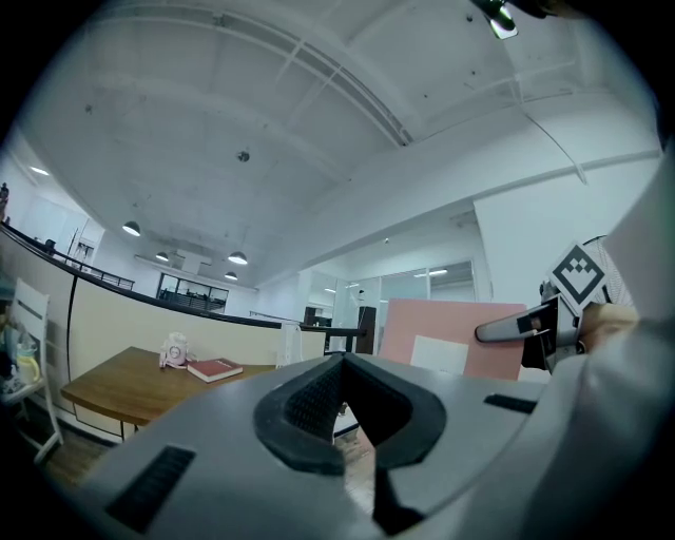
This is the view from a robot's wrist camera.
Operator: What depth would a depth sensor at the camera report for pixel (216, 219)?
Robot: ~4.01 m
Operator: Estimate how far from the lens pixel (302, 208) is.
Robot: ~3.64 m
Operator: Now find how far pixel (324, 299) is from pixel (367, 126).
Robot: ~4.21 m
